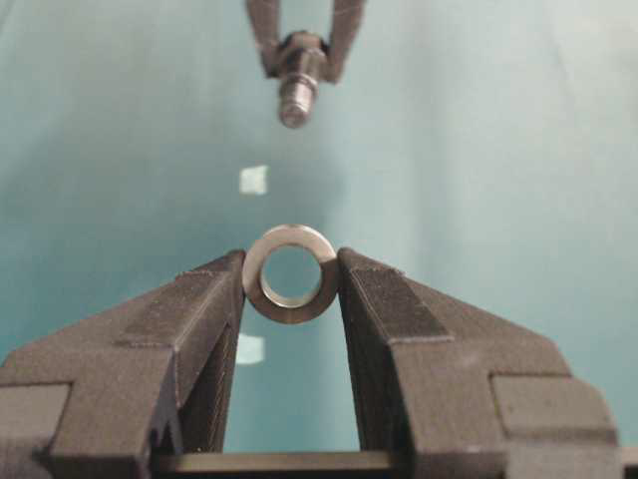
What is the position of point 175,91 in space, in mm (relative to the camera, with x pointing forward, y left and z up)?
(349, 72, 79)

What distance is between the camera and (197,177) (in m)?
0.32

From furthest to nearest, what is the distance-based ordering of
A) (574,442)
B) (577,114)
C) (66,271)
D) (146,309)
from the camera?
(577,114) > (66,271) > (146,309) > (574,442)

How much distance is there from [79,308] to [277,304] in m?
0.15

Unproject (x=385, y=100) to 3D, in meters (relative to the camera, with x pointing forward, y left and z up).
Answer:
(0.362, -0.045, 0.077)

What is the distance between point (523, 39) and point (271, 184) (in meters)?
0.20

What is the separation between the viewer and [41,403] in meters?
0.07

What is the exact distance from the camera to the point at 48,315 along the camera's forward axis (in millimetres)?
271

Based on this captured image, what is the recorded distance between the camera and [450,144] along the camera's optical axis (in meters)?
0.35

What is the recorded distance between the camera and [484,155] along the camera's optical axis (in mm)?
347

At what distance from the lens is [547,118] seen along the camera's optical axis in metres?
0.37

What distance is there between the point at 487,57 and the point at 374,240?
15.9 centimetres

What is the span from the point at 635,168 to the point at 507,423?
0.33 m

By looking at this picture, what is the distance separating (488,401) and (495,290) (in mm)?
241

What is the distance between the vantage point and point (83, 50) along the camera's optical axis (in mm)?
359

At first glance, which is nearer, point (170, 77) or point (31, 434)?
point (31, 434)

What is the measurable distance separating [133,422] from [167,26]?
34.4 centimetres

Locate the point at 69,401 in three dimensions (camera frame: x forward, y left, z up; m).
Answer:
(0.072, 0.027, -0.019)

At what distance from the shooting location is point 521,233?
1.055ft

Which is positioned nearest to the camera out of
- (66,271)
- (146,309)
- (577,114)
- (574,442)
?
(574,442)

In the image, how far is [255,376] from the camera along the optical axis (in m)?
0.27

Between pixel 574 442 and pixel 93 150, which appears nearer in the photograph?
pixel 574 442

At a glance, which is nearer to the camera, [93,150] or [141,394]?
[141,394]
